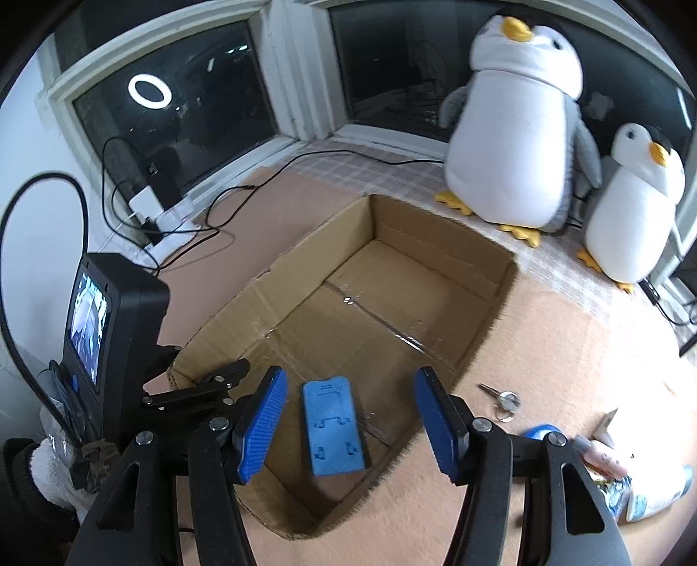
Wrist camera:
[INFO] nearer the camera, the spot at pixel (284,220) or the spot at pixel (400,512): the spot at pixel (400,512)
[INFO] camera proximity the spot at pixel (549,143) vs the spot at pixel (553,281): the spot at pixel (549,143)
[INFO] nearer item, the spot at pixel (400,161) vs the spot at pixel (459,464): the spot at pixel (459,464)
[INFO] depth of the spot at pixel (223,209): 408 mm
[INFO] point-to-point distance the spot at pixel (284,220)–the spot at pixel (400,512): 365 mm
